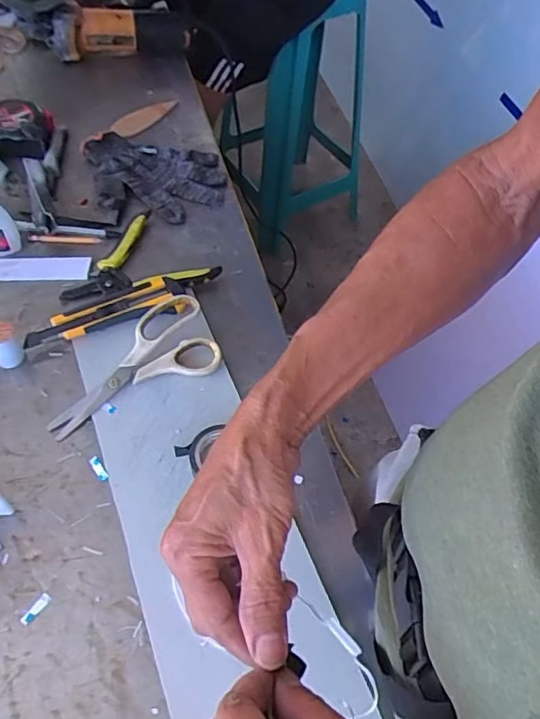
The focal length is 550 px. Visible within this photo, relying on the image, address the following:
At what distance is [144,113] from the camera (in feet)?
2.59

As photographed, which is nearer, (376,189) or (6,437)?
(6,437)

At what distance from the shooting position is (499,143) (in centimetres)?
35.1

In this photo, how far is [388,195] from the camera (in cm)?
192.9

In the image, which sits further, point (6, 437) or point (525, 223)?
point (6, 437)

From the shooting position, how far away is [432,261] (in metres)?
0.35

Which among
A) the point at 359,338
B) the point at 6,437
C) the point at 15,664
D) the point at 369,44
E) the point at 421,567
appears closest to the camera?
the point at 421,567

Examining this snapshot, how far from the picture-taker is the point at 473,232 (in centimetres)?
35.3

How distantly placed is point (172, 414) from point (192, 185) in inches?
13.21

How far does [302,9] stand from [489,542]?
1.23 meters

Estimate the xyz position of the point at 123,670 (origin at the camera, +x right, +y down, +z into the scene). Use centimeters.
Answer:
(-10.9, 23.2, 40.9)

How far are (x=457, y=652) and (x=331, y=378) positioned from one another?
155mm

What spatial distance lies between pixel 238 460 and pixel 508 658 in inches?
5.99

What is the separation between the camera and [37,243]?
2.102 feet

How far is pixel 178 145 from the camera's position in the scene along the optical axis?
760 mm

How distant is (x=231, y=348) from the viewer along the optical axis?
1.902 ft

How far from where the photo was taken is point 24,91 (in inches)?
33.48

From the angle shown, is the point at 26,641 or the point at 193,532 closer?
the point at 193,532

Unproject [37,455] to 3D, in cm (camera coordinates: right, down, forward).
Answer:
(-21.2, 8.7, 50.0)

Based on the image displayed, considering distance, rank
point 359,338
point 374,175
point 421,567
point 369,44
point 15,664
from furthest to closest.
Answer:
point 374,175
point 369,44
point 15,664
point 359,338
point 421,567

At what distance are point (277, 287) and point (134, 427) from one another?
1114 mm

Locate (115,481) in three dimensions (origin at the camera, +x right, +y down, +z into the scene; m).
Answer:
(-0.138, 0.108, 0.488)

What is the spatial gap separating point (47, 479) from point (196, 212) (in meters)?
0.37
